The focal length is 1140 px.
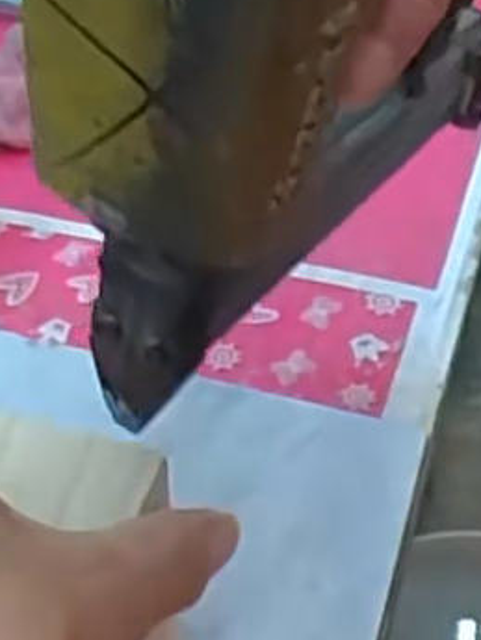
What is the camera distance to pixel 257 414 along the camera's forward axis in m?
0.45

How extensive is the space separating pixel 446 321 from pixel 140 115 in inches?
12.55

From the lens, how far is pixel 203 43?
0.20 meters

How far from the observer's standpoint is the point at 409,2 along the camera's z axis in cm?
24.8

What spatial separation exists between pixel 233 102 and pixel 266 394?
0.27 meters

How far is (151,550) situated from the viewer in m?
0.27

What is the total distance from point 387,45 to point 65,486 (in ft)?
0.45

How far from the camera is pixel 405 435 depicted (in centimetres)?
45.2

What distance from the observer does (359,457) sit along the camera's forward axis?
0.45 metres

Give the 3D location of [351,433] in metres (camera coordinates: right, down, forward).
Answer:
(0.043, 0.044, 0.453)

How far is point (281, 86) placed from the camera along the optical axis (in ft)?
0.67

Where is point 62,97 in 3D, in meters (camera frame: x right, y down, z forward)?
(-0.035, -0.044, 0.221)

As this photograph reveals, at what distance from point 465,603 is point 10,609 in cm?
61.8

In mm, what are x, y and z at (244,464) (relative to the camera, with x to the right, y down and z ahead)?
(1, 55, 441)

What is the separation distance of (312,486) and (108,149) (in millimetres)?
243

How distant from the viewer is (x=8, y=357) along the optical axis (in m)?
0.49

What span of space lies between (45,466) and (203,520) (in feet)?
0.14

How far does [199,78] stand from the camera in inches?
7.90
